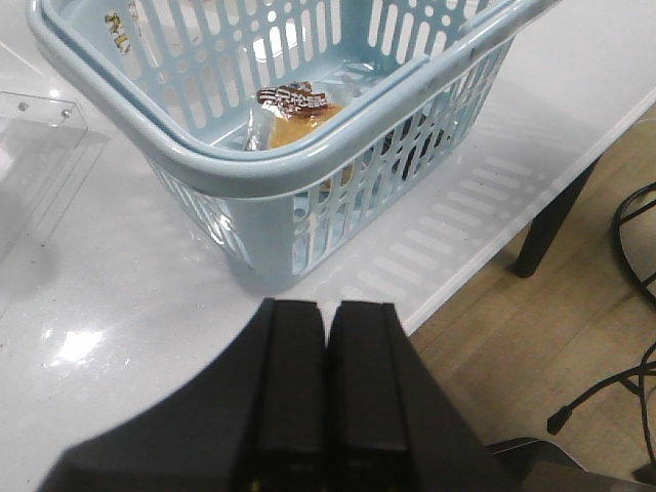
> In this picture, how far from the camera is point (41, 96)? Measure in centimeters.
approx. 52.2 cm
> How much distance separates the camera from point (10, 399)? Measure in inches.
approx. 13.8 in
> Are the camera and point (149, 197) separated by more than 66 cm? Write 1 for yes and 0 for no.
0
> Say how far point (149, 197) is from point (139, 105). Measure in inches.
approx. 8.5 in
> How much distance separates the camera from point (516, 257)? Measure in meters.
approx. 1.315 m
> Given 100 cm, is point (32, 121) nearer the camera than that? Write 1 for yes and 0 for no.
1
